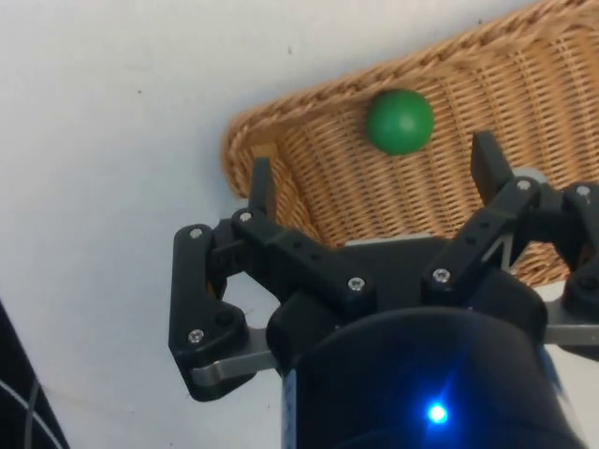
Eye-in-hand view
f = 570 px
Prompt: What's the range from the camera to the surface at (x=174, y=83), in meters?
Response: 0.409 meters

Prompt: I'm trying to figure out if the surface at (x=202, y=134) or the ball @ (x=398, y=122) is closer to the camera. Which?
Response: the ball @ (x=398, y=122)

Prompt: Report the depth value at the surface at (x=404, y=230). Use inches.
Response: 17.6 inches

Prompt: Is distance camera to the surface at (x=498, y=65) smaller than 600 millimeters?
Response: yes

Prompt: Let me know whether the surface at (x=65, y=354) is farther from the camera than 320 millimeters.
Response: yes

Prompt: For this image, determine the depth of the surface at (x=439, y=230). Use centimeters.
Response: 44.6 centimeters

